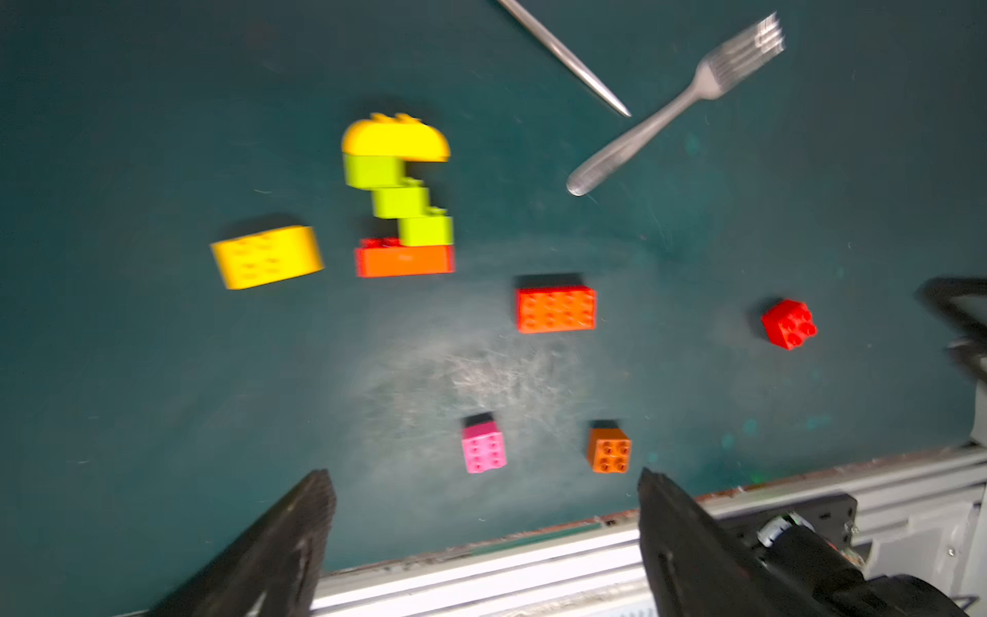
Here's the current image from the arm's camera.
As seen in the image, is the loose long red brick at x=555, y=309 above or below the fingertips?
above

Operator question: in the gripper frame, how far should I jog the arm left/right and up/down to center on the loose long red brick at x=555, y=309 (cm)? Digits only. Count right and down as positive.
5.6, 5.1

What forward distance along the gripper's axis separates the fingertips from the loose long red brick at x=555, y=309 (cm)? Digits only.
19.2

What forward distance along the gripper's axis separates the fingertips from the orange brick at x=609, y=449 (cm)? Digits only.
16.6

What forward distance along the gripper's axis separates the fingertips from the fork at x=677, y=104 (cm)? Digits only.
26.3

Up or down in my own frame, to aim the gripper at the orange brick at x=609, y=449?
down

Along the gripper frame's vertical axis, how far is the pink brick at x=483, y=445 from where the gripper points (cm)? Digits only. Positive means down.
15.7

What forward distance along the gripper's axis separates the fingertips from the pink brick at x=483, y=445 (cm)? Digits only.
15.3

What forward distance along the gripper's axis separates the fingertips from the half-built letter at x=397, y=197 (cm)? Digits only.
18.3

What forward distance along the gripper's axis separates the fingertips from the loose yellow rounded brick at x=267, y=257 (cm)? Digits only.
17.0

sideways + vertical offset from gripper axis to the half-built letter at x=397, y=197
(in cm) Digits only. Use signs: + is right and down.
-6.3, -3.7

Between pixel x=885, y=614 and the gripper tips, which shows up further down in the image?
pixel x=885, y=614

